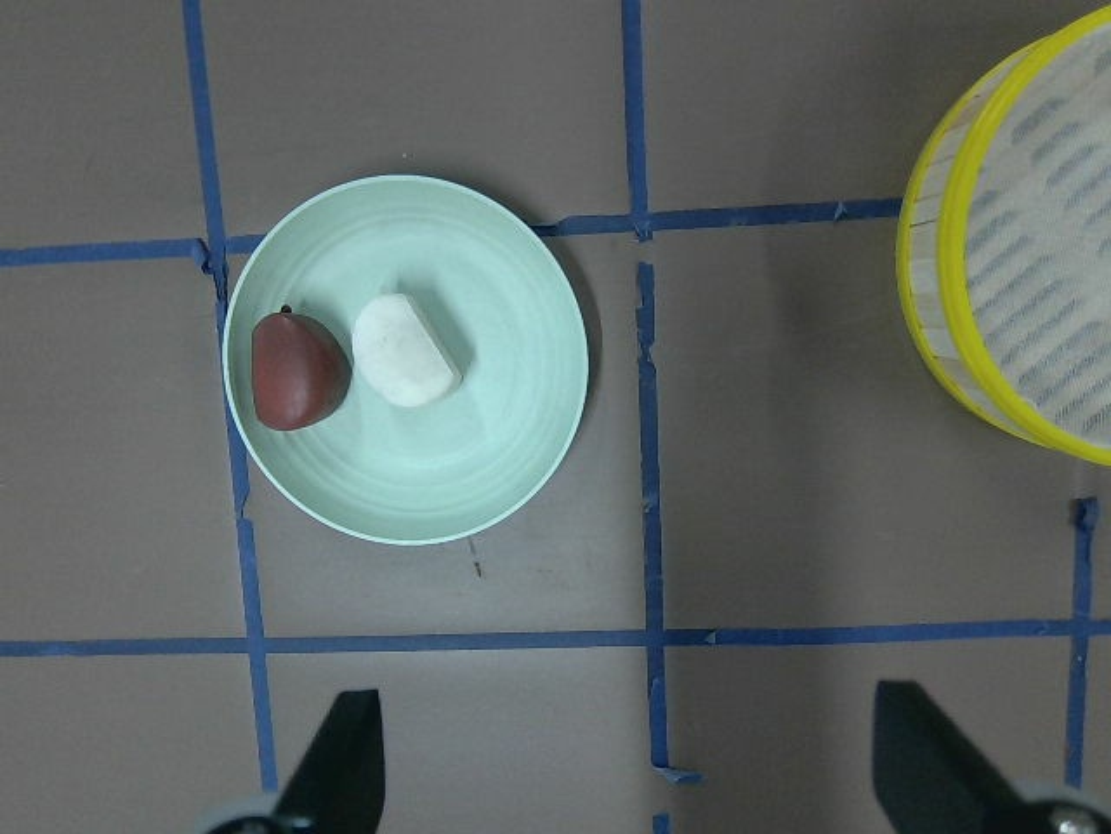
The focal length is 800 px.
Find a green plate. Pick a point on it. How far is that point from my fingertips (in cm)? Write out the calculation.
Where the fingertips would meet: at (622, 709), depth ≈ 16.0 cm
Green plate: at (434, 473), depth ≈ 46.5 cm
Ahead = object depth - fingertip depth = 46.5 - 16.0 = 30.5 cm
Right of the fingertips ≈ -8.5 cm
Down from the fingertips ≈ -2.7 cm
Straight-line distance = sqrt(ahead^2 + right^2 + down^2) = sqrt(30.5^2 + (-8.5)^2 + (-2.7)^2) = 31.8 cm
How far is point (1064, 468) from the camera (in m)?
0.449
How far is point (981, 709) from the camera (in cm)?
47.1
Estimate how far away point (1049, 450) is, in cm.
44.8
